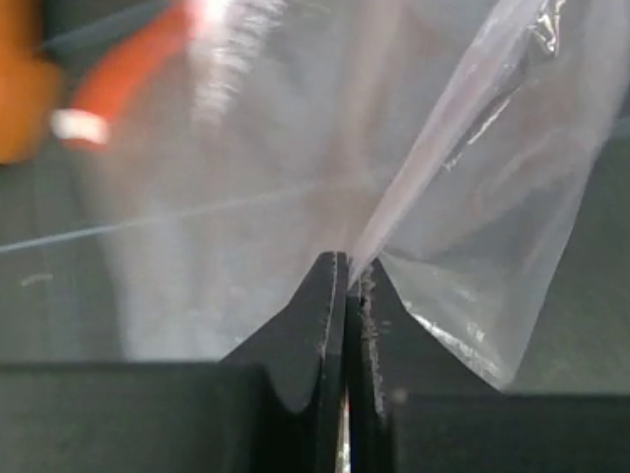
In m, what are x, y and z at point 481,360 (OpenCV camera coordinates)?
(0.067, 0.049, 0.264)

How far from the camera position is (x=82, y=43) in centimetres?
35.1

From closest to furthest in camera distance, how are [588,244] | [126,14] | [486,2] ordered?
[588,244] → [486,2] → [126,14]

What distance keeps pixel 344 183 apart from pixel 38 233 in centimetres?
17.4

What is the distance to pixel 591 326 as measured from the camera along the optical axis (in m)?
0.234

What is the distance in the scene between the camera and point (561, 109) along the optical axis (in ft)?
0.848

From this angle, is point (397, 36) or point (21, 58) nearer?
point (397, 36)

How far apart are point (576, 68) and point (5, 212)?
0.311 meters

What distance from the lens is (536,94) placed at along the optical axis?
269 millimetres

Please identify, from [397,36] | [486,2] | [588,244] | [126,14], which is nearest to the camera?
[588,244]

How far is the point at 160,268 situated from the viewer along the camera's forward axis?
0.331m

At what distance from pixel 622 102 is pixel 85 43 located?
0.873 feet

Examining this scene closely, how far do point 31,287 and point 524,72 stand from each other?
282mm

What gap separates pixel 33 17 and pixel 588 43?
11.32 inches

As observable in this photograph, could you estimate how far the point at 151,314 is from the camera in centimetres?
33.5

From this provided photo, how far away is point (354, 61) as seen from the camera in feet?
1.053

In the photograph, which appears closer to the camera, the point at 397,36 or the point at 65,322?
the point at 397,36

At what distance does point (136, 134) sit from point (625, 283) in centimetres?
23.7

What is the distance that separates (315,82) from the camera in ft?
1.081

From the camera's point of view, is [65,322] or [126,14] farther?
[65,322]

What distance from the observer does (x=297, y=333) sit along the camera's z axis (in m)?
0.098

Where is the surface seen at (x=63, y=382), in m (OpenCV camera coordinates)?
(-0.015, 0.009, 0.041)

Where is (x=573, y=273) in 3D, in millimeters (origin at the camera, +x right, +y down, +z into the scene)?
(94, 14, 237)
